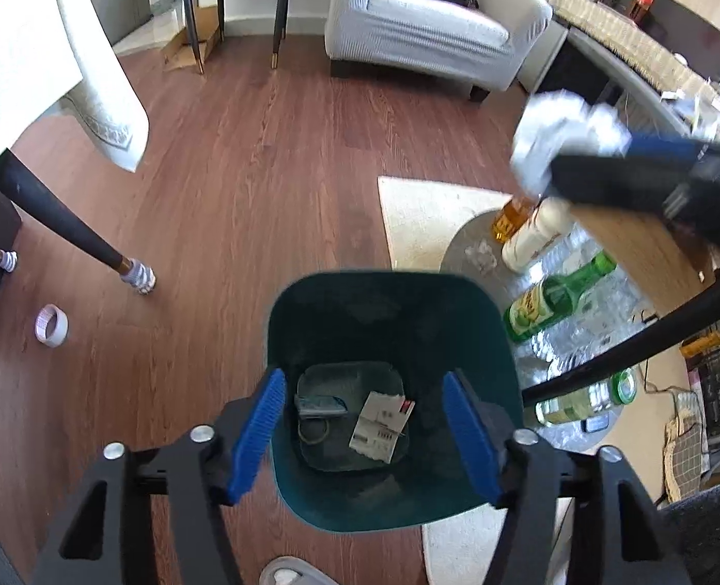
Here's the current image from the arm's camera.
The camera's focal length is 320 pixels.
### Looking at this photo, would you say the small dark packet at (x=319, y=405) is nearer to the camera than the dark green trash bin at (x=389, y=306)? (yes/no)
no

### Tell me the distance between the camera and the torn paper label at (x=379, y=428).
approximately 18.8in

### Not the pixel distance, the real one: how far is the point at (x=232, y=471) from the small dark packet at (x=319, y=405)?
approximately 16.8in

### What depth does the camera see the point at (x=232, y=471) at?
approximately 2.5in

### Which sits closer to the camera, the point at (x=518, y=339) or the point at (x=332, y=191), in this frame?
the point at (x=518, y=339)

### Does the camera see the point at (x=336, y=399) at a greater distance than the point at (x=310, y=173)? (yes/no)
no

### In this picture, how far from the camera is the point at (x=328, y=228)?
approximately 25.5in

